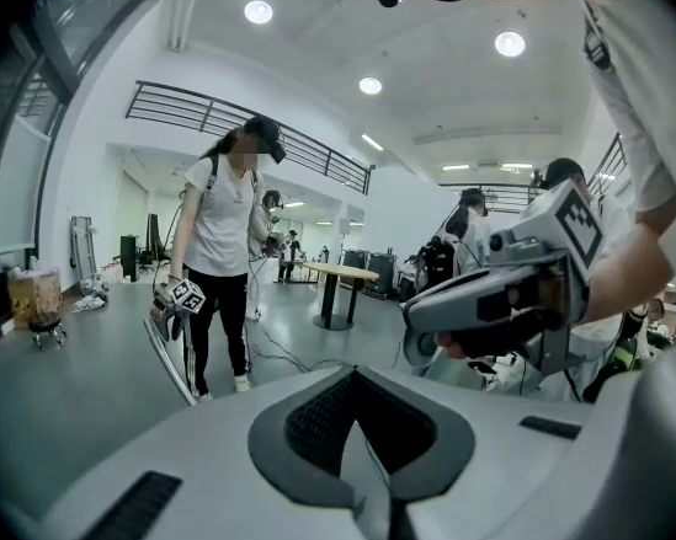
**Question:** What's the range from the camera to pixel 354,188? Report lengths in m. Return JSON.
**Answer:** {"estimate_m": 5.62}

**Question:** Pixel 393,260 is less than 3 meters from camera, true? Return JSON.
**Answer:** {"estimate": false}

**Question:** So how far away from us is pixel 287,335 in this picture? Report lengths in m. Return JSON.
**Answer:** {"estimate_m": 2.07}

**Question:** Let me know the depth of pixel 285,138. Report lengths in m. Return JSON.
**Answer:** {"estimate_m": 3.89}

